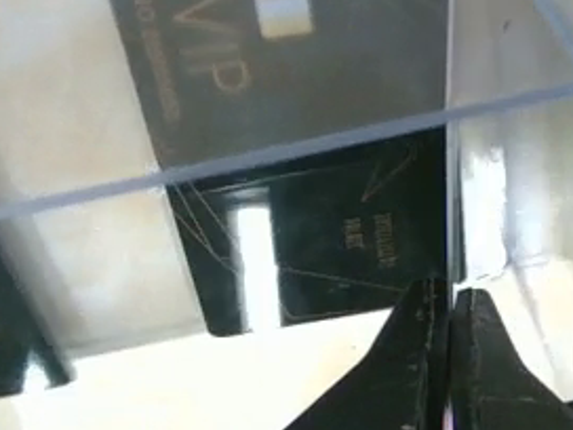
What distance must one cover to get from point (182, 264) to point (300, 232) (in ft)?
0.085

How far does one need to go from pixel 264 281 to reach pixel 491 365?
0.322ft

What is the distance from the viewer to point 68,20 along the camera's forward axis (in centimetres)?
15.9

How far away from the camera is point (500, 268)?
0.201m

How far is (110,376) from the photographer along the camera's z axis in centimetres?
21.8

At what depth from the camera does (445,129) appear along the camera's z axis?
17.6 cm

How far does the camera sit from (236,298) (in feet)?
0.661

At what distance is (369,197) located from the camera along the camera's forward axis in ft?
0.605

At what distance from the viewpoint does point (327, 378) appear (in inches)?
8.87

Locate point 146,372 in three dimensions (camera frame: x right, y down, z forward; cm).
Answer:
(-3.1, 3.6, 21.8)

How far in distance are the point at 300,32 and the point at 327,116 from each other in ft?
0.061

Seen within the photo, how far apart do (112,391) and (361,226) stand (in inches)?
2.92

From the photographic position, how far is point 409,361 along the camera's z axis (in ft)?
0.352

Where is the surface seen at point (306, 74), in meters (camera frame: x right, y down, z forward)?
(0.004, -0.026, 0.168)

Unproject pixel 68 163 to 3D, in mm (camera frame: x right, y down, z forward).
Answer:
(-39, -10, 178)

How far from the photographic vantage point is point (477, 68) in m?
0.168
